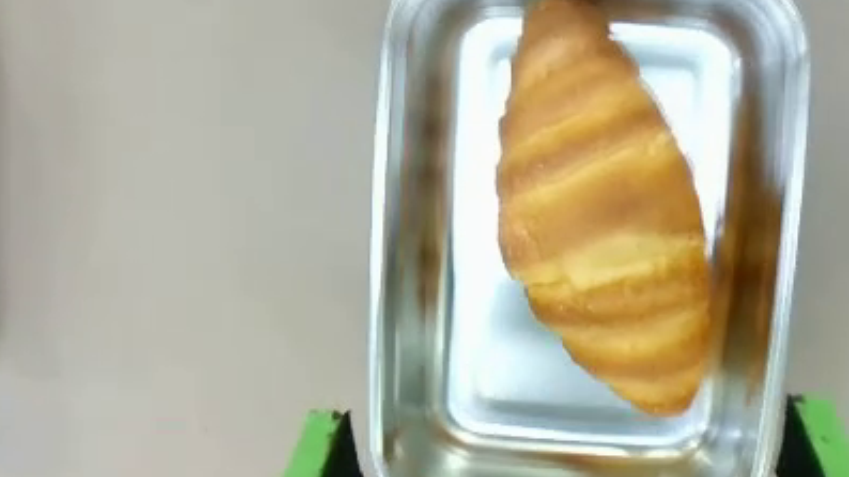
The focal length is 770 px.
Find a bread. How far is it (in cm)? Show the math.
Position in the image: (604, 202)
Edges: (499, 210), (691, 178)
Size in the image = √((691 - 499)² + (210 - 178)²) = 195 px
Actual size ≈ 6.2 cm
Distance = focal length × actual size / size in the image = 770 × 6.2 / 195 = 24.5 cm
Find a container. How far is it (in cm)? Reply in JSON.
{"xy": [405, 324], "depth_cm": 25.2}
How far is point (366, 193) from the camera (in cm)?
28.7
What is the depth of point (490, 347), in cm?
28.6
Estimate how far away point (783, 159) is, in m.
0.226
